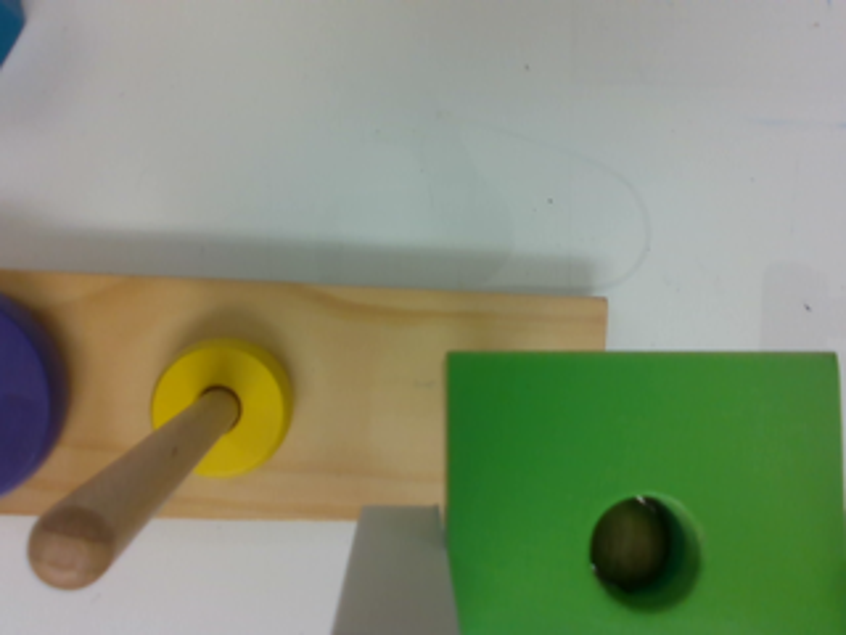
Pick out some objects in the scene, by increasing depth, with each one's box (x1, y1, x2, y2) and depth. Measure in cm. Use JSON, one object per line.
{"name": "purple disc", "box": [0, 296, 66, 495], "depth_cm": 27.0}
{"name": "yellow ring", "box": [151, 339, 291, 476], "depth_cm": 27.3}
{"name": "wooden peg board", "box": [0, 270, 608, 519], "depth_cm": 29.4}

